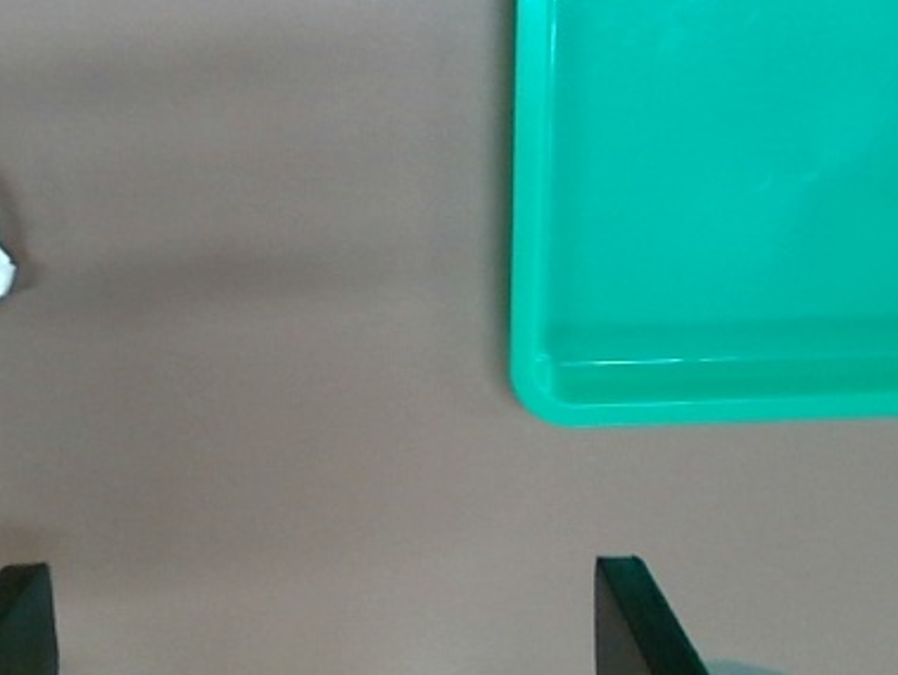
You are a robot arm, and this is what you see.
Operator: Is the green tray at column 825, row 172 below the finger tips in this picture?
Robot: nope
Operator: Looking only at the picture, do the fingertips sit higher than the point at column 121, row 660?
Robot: yep
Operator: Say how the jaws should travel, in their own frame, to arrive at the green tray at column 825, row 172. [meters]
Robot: right by 0.25 meters, then up by 0.06 meters, then forward by 0.33 meters
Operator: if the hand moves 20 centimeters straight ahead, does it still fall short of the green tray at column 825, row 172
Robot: yep
